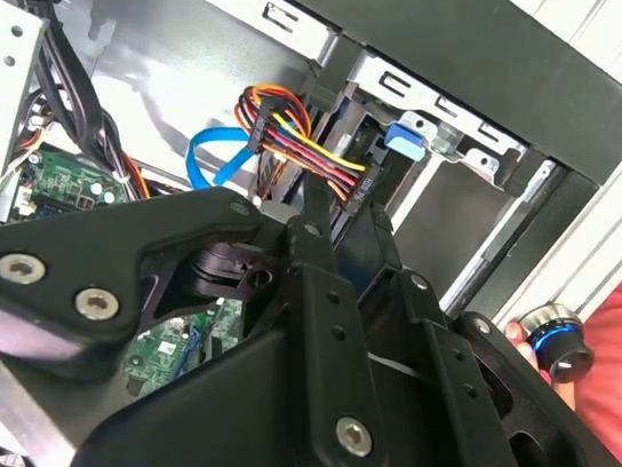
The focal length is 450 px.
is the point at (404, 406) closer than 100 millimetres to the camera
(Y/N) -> Y.
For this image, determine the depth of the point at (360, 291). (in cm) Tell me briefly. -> The point at (360, 291) lies at roughly 13.5 centimetres from the camera.
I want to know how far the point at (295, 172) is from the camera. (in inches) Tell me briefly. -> The distance between the lens and the point at (295, 172) is 9.8 inches.
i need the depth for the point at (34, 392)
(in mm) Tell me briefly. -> From the viewpoint of this photo, the point at (34, 392) is 64 millimetres away.
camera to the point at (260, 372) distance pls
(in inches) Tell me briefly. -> The depth of the point at (260, 372) is 3.0 inches.
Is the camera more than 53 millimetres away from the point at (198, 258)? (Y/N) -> Y.
